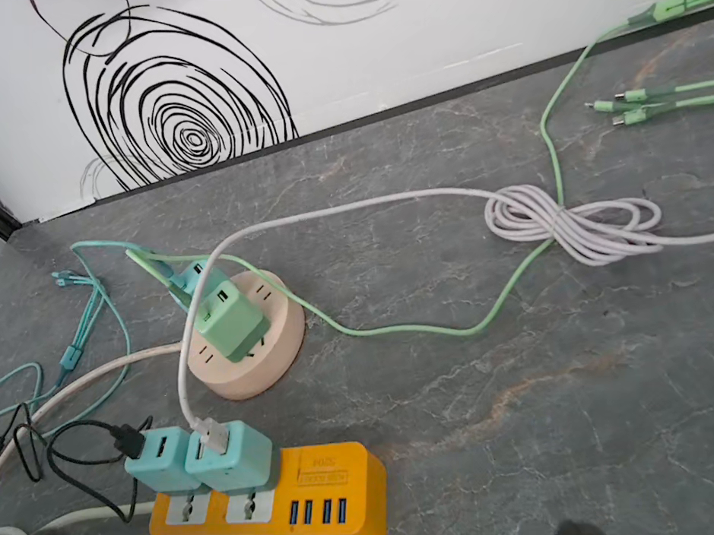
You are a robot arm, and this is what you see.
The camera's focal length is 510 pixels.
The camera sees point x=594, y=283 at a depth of 34.0 cm.
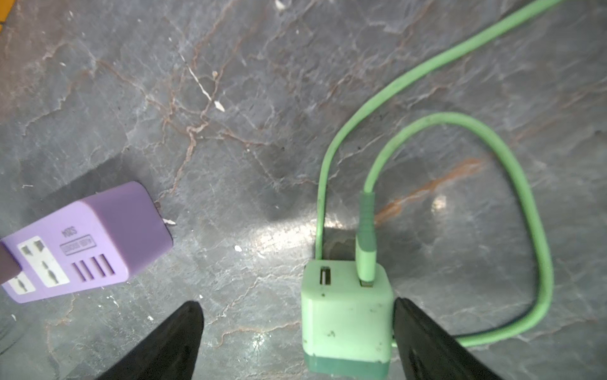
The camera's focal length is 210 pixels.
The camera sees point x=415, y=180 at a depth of 9.2 cm.
